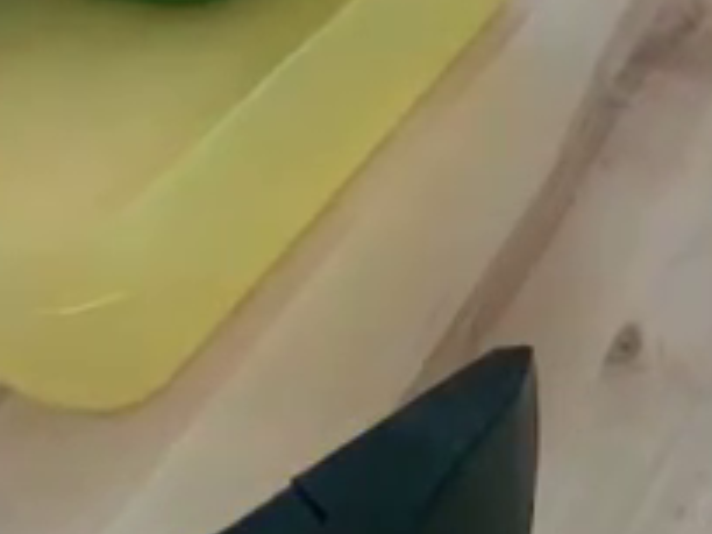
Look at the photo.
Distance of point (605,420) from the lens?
29.3 centimeters
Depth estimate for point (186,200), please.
28.3 centimeters
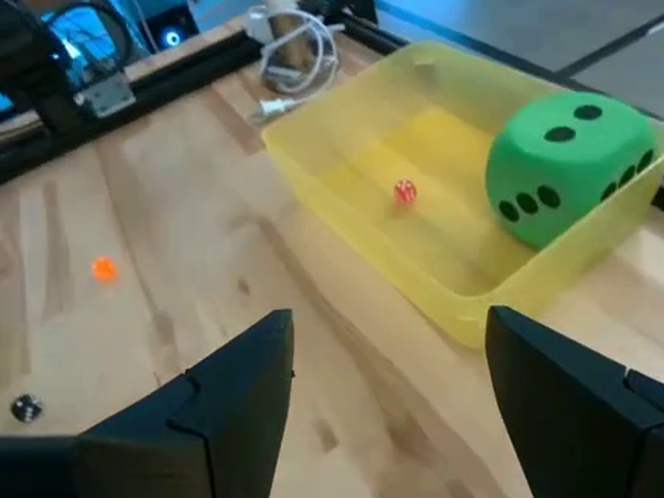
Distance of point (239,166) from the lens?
51.2 centimeters
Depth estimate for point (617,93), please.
180.7 centimeters
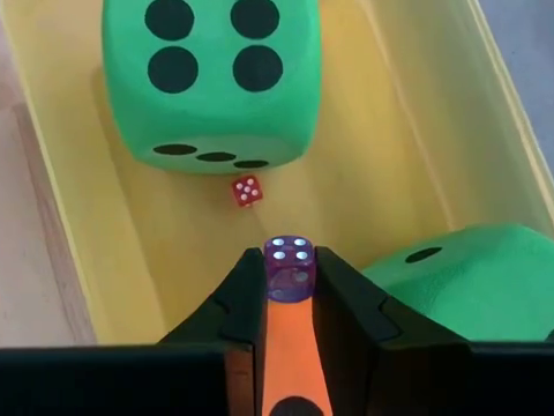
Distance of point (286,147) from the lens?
15.4 centimeters
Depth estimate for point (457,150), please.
22.3 centimeters
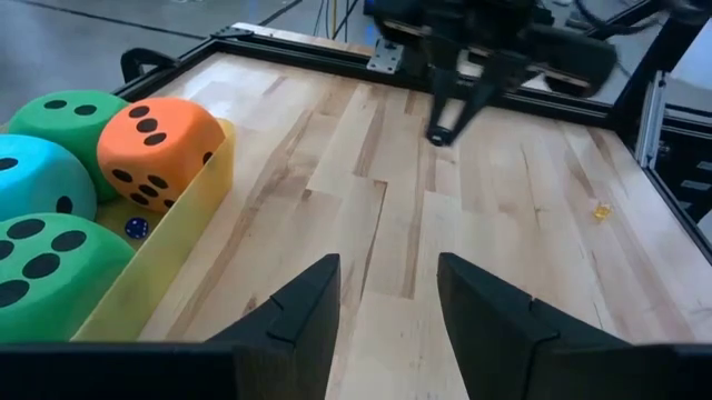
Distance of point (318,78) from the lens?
62.3 centimeters
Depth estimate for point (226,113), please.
50.0 centimeters
